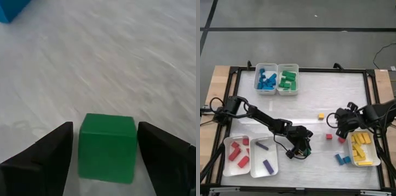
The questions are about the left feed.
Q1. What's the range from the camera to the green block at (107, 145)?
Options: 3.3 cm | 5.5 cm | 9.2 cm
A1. 9.2 cm

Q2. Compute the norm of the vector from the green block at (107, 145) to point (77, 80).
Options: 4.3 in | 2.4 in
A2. 2.4 in

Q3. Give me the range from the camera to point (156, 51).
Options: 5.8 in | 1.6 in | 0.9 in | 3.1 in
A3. 5.8 in

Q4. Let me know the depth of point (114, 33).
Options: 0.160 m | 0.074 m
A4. 0.160 m

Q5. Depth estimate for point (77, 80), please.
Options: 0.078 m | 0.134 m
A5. 0.134 m

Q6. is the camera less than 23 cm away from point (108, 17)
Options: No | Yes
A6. Yes

